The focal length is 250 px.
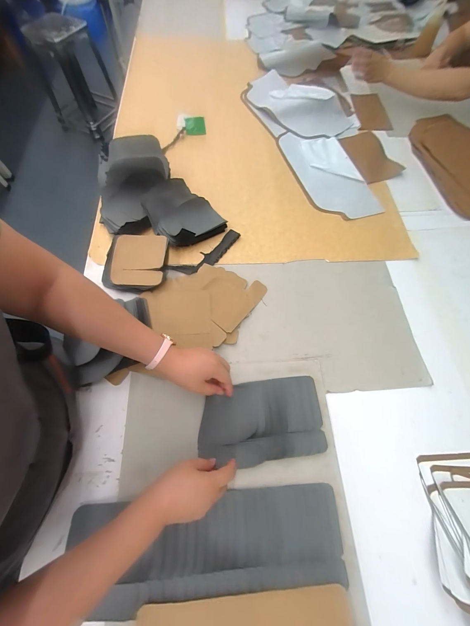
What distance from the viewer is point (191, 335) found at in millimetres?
500

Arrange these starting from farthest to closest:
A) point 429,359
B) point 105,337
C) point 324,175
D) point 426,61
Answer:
point 426,61 > point 324,175 > point 429,359 > point 105,337

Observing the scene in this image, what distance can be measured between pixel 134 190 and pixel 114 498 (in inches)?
24.18

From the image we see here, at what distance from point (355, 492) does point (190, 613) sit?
29.6cm

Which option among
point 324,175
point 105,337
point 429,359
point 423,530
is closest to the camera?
point 105,337

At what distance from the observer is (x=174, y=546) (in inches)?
15.09

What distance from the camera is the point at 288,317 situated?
554mm

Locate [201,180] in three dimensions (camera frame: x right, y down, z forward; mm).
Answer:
(-91, -364, 696)

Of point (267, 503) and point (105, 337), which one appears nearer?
point (105, 337)

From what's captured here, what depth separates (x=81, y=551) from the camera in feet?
0.907

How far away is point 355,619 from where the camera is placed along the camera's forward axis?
355 mm

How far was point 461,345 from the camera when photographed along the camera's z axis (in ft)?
1.774

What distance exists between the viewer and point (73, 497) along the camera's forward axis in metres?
0.393

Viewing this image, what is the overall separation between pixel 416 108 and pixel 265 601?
4.569ft

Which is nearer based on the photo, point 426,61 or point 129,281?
point 129,281

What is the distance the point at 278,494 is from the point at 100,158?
0.820 meters

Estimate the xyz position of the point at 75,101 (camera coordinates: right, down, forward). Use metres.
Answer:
(-1.082, -1.439, 1.728)

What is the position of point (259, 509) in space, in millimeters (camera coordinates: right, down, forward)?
(39, 316, 408)

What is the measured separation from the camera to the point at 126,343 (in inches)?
14.70

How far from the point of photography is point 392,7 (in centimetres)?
117.7

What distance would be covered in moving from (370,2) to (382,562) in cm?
216.2

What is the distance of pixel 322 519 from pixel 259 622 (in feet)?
0.499
